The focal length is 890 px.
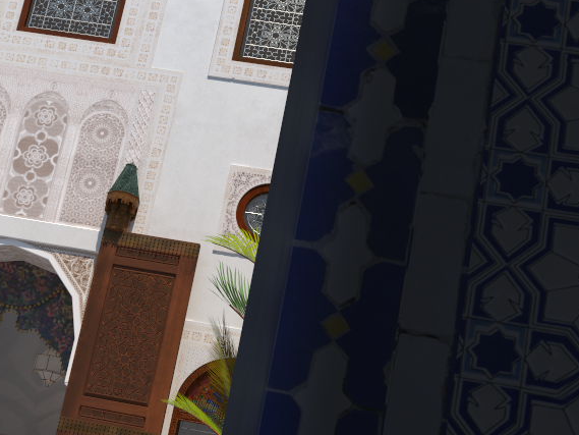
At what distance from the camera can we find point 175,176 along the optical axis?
542 cm

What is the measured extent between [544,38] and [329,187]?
0.29ft

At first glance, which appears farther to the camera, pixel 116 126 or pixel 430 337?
pixel 116 126

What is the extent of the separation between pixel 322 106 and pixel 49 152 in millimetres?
5365

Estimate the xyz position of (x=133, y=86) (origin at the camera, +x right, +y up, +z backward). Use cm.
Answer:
(-96, 80, -564)

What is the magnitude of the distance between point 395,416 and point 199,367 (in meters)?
4.78

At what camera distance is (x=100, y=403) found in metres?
4.79

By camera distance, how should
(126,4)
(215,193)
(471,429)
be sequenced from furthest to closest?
(126,4) > (215,193) > (471,429)

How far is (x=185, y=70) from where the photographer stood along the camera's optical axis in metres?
5.70

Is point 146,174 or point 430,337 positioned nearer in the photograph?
point 430,337

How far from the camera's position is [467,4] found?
32cm

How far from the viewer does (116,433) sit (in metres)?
4.72

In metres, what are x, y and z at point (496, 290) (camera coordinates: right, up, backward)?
(0.06, -0.02, -0.28)

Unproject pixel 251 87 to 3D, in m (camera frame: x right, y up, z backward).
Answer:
(-0.24, 0.78, -5.66)

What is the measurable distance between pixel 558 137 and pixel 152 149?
5.27 metres

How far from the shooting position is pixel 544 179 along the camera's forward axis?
30 centimetres

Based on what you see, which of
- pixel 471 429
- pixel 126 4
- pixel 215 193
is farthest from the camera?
pixel 126 4

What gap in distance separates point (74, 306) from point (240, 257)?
1005mm

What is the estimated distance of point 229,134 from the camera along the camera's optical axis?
5532 millimetres

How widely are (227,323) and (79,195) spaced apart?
1.20m

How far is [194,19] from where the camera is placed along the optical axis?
5.84 meters

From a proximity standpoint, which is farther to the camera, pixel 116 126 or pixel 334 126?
pixel 116 126

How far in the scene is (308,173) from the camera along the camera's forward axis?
30 cm
